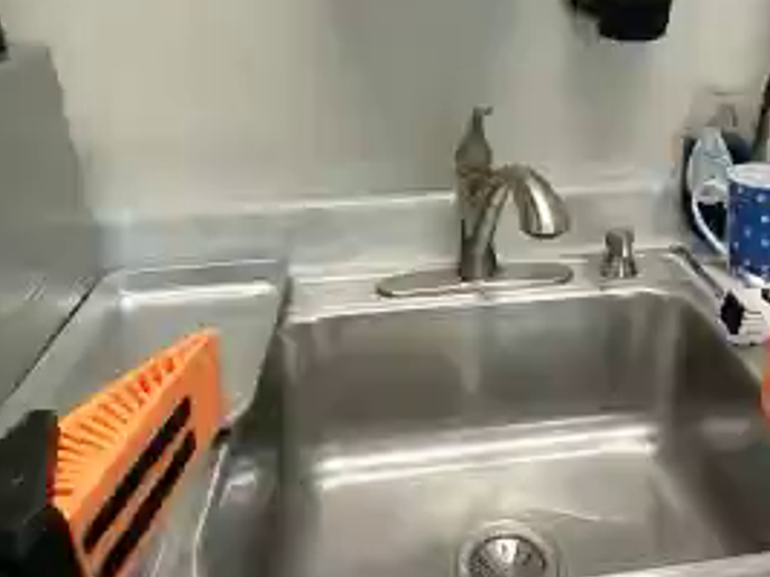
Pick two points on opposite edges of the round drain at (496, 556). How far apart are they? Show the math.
Real size ~ 10.1 cm
Endpoints: (462, 556), (552, 556)
Size in pixels = 552 - 462 = 90 px
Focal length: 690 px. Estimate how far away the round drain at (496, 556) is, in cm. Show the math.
Depth = focal length * real size / size in pixels = 690 * 10.1 / 90 = 77.4 cm
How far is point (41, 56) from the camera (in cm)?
75.5
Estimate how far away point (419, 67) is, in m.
0.91
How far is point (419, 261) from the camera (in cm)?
97.3
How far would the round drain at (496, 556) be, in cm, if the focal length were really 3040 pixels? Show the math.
Depth = focal length * real size / size in pixels = 3040 * 10.1 / 90 = 341.2 cm
